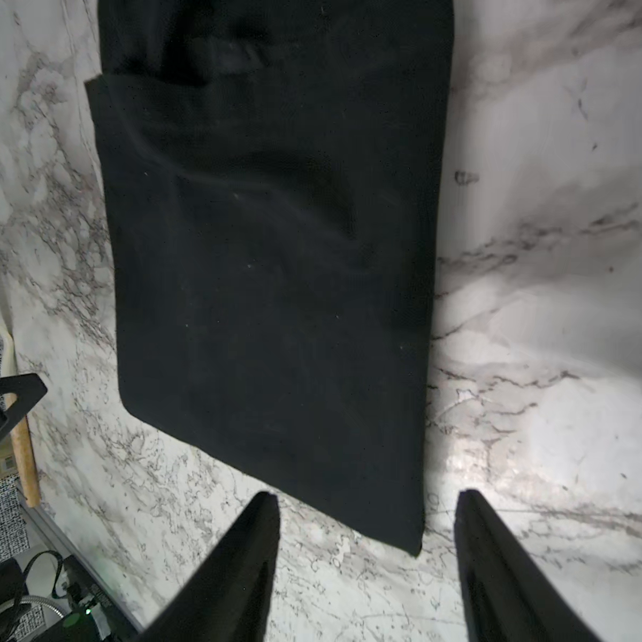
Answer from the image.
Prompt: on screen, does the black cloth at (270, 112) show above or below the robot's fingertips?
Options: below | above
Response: above

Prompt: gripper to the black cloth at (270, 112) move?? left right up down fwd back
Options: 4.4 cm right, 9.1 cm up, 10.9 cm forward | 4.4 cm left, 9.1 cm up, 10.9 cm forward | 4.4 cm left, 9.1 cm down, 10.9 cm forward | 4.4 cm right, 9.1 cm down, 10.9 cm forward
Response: 4.4 cm left, 9.1 cm up, 10.9 cm forward

